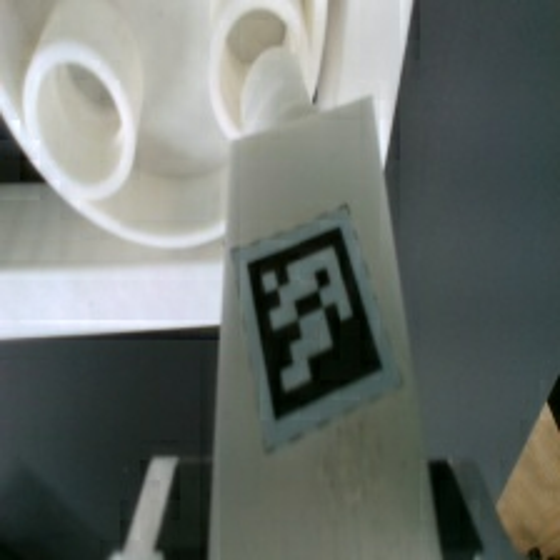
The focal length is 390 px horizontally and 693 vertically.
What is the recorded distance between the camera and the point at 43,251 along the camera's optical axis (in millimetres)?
146

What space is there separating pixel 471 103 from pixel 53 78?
0.165m

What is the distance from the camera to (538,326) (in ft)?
0.795

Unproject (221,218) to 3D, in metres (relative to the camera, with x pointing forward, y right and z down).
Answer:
(0.152, -0.024, -0.012)

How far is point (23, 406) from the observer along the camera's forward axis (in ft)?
0.708

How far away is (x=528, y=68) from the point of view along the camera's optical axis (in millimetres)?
170

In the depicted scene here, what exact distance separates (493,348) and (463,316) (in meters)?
0.032

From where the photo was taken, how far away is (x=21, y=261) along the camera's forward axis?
0.146 m

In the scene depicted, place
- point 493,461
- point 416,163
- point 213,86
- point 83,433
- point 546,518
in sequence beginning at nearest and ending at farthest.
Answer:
point 213,86 → point 416,163 → point 83,433 → point 493,461 → point 546,518

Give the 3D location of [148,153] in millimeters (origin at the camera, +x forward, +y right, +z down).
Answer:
(158, -54, -27)

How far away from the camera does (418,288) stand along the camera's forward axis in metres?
0.216

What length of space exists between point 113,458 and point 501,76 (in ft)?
0.784

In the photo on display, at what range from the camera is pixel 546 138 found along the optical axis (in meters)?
0.186

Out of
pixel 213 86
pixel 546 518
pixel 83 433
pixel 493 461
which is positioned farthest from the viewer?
pixel 546 518

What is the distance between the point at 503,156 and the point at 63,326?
0.651ft

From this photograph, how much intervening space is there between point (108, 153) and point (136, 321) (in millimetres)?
40

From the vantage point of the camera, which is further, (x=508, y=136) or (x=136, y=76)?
(x=508, y=136)

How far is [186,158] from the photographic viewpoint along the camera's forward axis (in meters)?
0.161

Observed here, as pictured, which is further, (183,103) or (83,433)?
(83,433)

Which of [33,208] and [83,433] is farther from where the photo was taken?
[83,433]

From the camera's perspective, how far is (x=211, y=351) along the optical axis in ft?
0.713

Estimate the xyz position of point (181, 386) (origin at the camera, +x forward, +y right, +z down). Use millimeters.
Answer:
(225, -59, 36)

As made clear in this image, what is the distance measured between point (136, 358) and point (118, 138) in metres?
0.089
